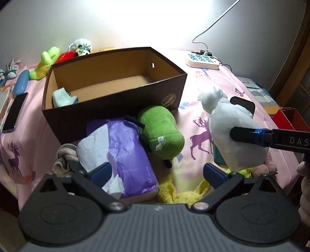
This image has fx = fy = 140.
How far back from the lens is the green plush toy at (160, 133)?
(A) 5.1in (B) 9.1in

(B) 9.1in

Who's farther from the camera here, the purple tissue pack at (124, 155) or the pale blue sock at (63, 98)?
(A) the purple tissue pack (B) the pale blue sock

(B) the pale blue sock

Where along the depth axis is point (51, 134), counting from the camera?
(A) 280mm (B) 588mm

(A) 280mm

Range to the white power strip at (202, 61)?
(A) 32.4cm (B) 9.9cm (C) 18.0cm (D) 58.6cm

(D) 58.6cm

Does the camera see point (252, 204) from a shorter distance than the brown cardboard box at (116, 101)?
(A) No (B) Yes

(B) Yes

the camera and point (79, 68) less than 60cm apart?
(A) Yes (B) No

(A) Yes

